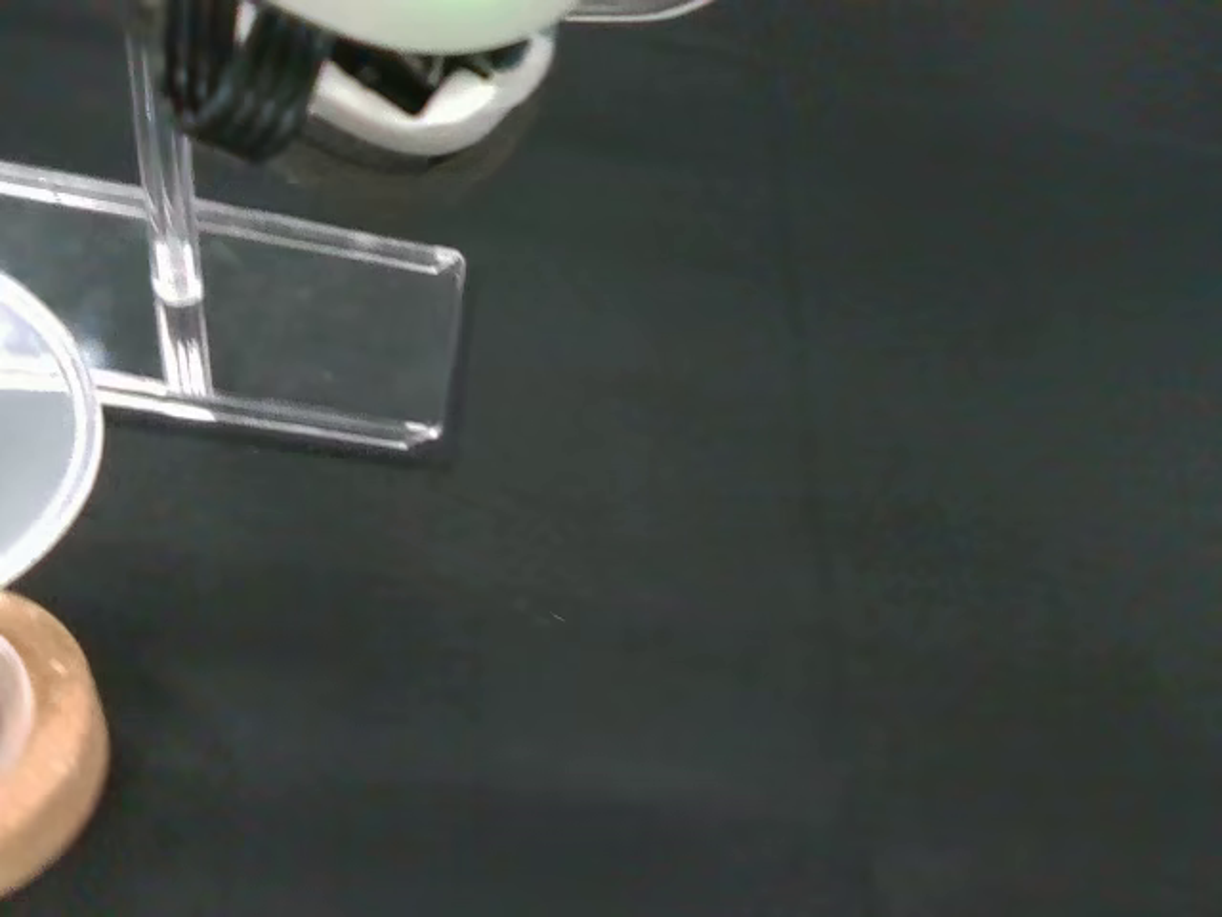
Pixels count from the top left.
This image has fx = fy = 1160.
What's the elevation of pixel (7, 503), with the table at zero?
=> 14.2 centimetres
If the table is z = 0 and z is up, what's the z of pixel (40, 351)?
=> 14.6 centimetres
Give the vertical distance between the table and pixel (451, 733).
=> 0.0 centimetres
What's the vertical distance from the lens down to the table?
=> 33.8 centimetres
